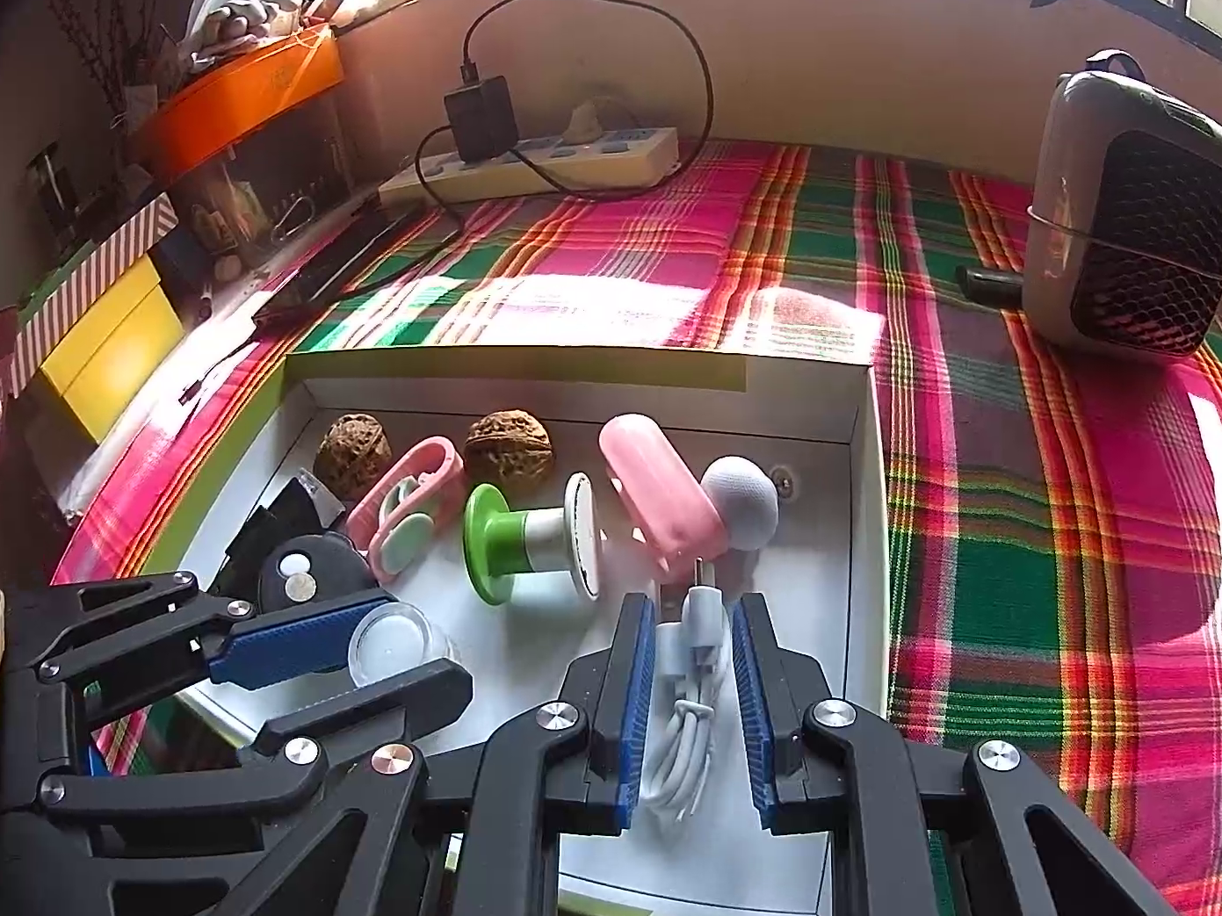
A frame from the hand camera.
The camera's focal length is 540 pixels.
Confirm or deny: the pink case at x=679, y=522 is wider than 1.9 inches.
No
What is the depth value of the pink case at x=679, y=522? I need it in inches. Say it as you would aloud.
Five inches
